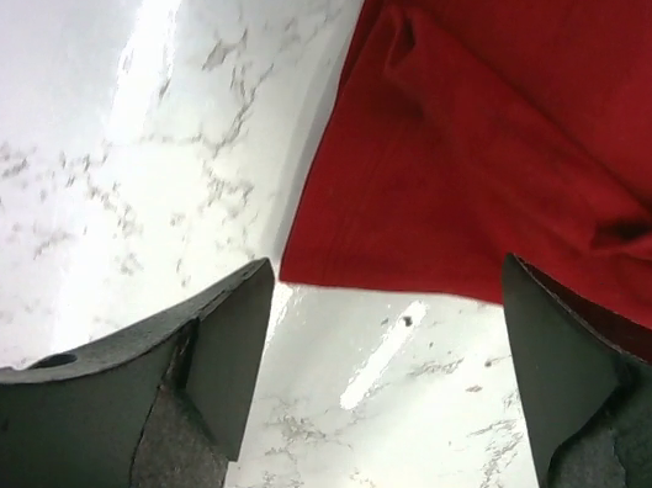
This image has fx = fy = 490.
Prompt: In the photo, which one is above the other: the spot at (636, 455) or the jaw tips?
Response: The jaw tips.

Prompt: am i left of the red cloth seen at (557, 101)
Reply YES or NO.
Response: YES.

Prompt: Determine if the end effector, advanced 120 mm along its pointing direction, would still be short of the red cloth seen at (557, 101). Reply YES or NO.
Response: NO.

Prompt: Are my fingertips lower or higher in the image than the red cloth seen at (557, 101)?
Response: Lower.

